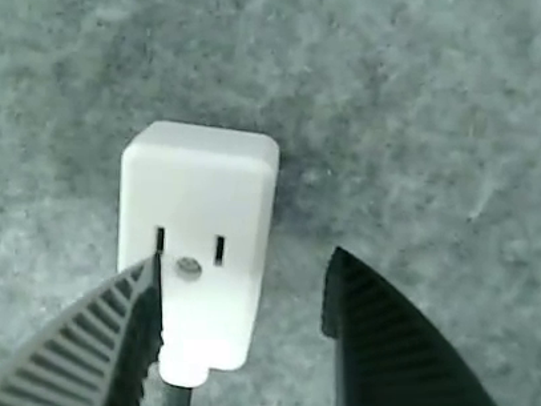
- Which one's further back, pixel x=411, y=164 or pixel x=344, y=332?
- Between pixel x=411, y=164 and pixel x=344, y=332, the one lying at greater depth is pixel x=411, y=164.
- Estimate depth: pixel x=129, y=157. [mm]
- The camera's distance to pixel x=129, y=157 comes out to 112 mm.
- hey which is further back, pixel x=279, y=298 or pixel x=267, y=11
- Of pixel x=279, y=298 and pixel x=267, y=11, the one with the larger depth is pixel x=279, y=298.
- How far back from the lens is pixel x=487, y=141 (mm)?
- Along the camera's viewing axis, pixel x=487, y=141 is 130 mm out.
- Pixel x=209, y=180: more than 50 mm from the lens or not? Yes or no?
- Yes.
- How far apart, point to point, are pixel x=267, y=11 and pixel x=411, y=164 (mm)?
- Taking depth into account, pixel x=267, y=11 and pixel x=411, y=164 are 45 mm apart.
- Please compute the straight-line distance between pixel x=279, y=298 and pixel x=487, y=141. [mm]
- The segment joining pixel x=279, y=298 and pixel x=487, y=141 has a length of 58 mm.
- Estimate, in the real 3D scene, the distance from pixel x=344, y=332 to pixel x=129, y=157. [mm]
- distance from pixel x=344, y=332 to pixel x=129, y=157 is roughly 50 mm
